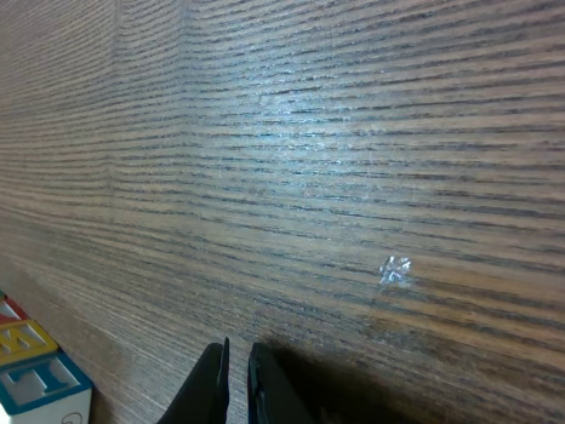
Q: how far are the fingertips from the animal-marked cube seen at (40, 385), in mm? Digits only.
Answer:
95
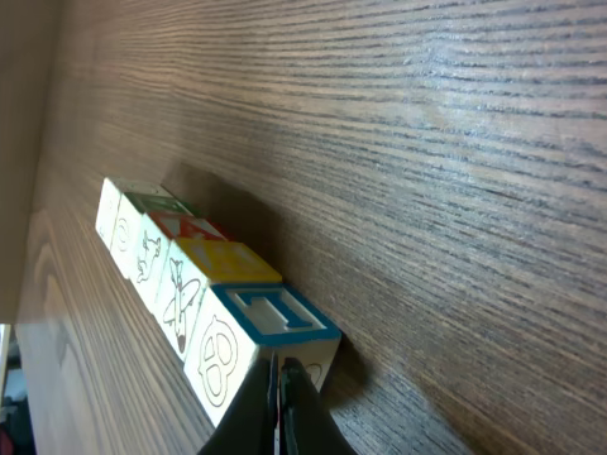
Q: how far are the fingertips from the animal-marked cube seen at (261, 320), in mm? Digits only.
Answer:
17
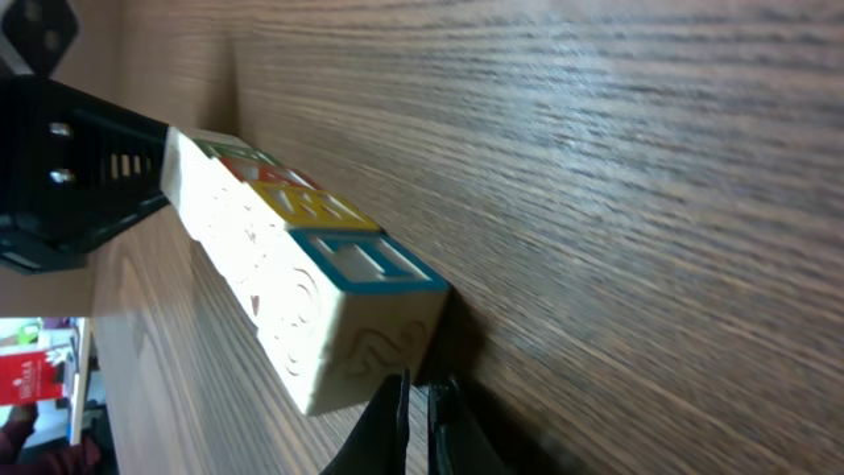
Q: how far are the fingertips from the animal-marked cube seen at (350, 301), in mm? Digits only.
Answer:
30
